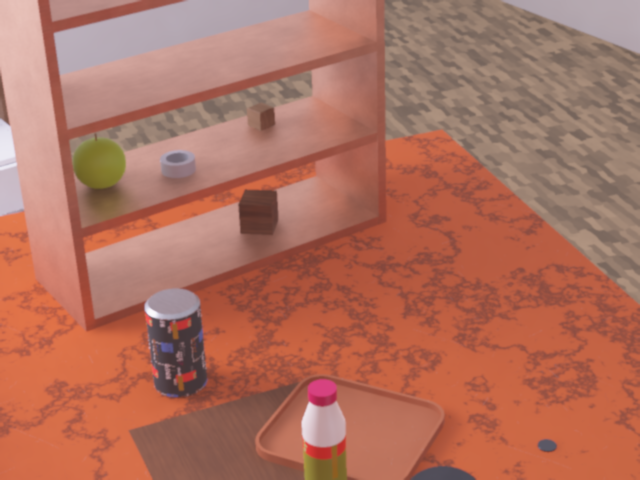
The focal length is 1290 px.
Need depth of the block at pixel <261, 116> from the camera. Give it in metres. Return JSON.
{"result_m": 1.87}
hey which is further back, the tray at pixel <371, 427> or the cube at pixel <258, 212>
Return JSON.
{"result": "cube"}
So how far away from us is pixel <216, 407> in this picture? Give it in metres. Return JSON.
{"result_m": 1.56}
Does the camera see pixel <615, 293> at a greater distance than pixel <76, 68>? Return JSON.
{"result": false}
